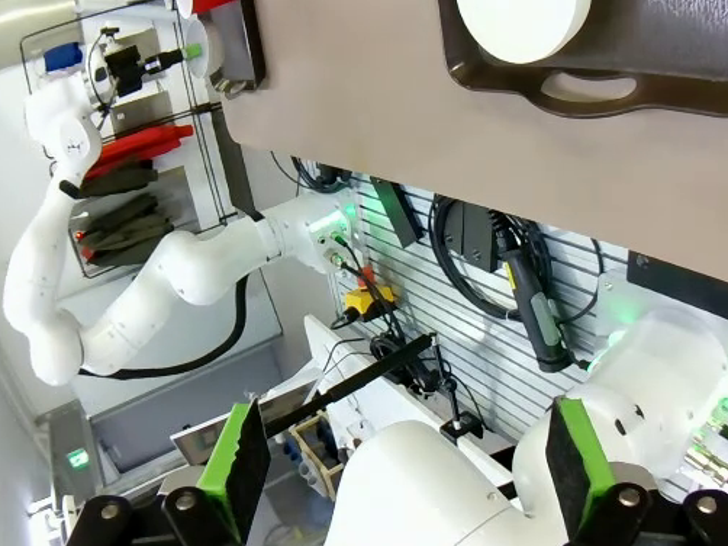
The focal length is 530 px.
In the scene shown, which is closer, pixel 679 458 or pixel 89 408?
pixel 679 458

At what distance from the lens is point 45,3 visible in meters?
2.789

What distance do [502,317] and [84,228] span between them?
3998 millimetres

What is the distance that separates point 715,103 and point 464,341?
2.342 feet

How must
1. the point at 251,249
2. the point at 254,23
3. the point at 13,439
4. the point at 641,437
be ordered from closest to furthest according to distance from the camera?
the point at 641,437
the point at 254,23
the point at 251,249
the point at 13,439

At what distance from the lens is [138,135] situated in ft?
12.538

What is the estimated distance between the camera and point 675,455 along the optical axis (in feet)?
1.411

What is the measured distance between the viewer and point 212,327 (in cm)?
419.9

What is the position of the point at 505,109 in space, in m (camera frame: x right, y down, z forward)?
(0.126, -0.147, 0.445)

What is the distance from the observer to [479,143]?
493mm

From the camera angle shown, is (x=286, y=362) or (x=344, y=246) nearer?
(x=344, y=246)

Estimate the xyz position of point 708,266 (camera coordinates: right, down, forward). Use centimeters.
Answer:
(24.9, -0.4, 32.6)

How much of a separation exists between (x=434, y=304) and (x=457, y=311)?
0.209ft

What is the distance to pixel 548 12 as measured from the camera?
0.984 ft

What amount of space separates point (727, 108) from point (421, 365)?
86.4 centimetres

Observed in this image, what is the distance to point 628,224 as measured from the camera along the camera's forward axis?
0.377 m

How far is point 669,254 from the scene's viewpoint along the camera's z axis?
35.4 cm

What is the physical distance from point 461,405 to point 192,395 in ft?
13.066

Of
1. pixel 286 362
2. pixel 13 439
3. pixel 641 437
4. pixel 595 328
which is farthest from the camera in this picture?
pixel 286 362

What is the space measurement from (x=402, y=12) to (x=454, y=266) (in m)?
0.450

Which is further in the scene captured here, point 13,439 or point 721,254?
point 13,439

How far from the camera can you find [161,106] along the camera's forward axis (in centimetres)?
385.0

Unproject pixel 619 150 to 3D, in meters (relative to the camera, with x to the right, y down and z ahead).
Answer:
(0.193, -0.093, 0.359)
